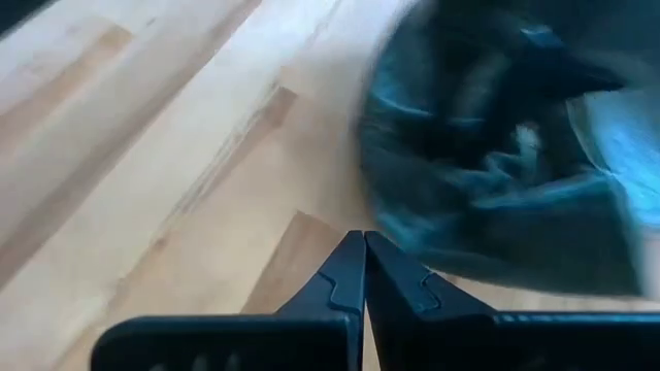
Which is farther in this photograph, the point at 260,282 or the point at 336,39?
the point at 336,39

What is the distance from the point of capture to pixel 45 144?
0.519ft

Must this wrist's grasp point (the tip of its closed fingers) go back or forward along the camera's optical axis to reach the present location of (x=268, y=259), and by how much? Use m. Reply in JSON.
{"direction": "forward", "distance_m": 0.047}

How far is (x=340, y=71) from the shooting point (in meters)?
0.208

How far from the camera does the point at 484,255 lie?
0.474 ft

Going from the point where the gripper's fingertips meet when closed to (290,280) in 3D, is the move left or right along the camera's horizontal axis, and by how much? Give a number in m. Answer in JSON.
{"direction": "left", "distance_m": 0.033}

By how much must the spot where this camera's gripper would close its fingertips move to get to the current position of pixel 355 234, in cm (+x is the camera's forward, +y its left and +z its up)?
(-0.8, 0.5, 0.5)

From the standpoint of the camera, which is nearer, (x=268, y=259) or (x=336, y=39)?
(x=268, y=259)

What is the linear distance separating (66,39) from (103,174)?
8.7 centimetres

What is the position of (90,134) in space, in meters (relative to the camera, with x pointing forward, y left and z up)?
(0.164, 0.123, 0.027)

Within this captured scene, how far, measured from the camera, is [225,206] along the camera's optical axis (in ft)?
0.532

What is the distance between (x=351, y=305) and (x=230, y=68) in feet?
0.570

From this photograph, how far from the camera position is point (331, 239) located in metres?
0.165

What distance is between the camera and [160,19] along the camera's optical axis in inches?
7.81

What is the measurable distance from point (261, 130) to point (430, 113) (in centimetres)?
8.9

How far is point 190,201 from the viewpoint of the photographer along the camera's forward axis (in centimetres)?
16.0

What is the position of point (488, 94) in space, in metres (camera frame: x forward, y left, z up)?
(0.148, -0.067, 0.042)

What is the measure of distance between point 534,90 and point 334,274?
125 millimetres

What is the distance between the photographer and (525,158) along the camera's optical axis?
15.0 centimetres

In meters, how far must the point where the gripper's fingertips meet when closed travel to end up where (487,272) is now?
0.067

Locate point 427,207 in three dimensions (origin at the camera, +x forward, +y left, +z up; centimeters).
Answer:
(15.9, -4.2, -0.9)

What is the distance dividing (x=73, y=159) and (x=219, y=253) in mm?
84

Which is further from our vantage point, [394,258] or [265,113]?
[265,113]

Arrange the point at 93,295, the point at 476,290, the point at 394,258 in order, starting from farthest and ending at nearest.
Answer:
the point at 476,290, the point at 93,295, the point at 394,258

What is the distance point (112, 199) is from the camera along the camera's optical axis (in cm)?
15.4

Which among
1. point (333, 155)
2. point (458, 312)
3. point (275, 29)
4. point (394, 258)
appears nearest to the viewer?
point (458, 312)

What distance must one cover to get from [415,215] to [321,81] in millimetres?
100
